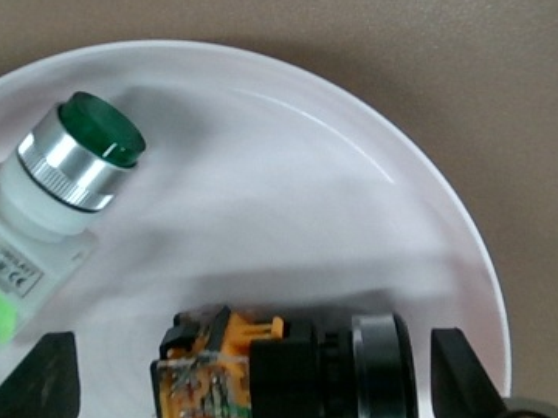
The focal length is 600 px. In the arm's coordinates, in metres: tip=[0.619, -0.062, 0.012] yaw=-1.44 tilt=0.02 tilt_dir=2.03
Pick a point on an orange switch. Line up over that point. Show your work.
Orange switch: at (273, 394)
Going straight down, the gripper lands at: (253, 341)
Gap right in the picture ≈ 0.006 m
Gap up in the picture ≈ -0.007 m
Picture right, in the arm's axes = (cos(yaw), sin(yaw)) = (cos(-1.44), sin(-1.44)) = (0.130, -0.991)
Picture up, in the arm's axes = (-sin(yaw), cos(yaw)) = (0.991, 0.130)
Move = gap right · picture right + gap up · picture up = 0.006 · (0.130, -0.991) + (-0.007) · (0.991, 0.130) = (-0.006, -0.007) m
Target = tip + move = (0.619, -0.062) + (-0.006, -0.007) = (0.613, -0.069) m
Distance to move = √((-0.006)² + (-0.007)²) = 0.009 m
Lined up to begin with (within 0.02 m)? 0.009 < 0.02, so yes
